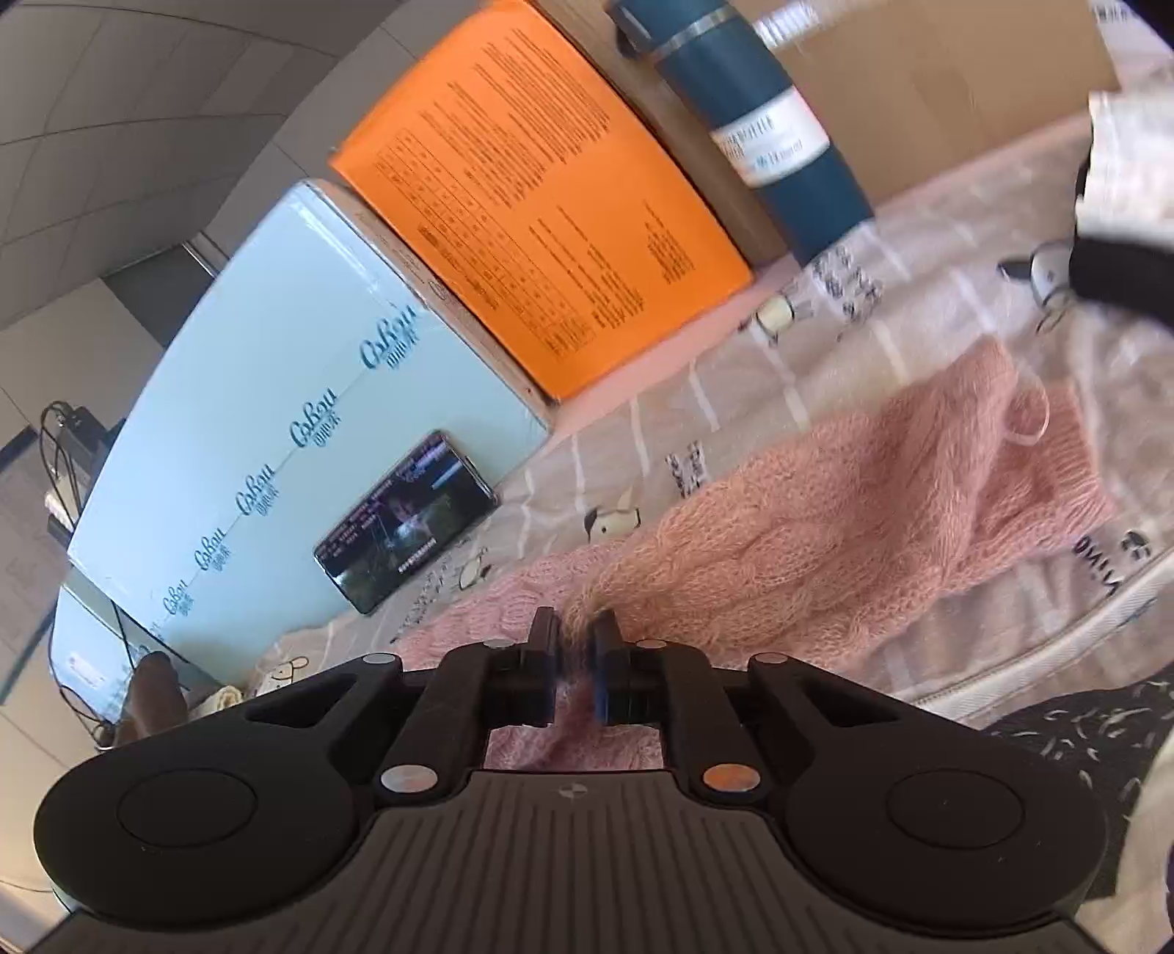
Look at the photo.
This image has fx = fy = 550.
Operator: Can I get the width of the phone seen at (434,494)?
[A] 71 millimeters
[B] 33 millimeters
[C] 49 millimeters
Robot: A
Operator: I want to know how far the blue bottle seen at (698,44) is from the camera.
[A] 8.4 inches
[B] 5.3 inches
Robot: A
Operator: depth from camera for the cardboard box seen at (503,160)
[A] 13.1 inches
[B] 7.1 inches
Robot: A
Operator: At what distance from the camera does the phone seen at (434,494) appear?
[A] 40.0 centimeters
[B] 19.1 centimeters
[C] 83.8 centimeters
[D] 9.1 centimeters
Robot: A
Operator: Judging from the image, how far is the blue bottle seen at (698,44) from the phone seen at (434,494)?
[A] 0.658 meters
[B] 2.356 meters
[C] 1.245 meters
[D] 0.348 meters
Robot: D
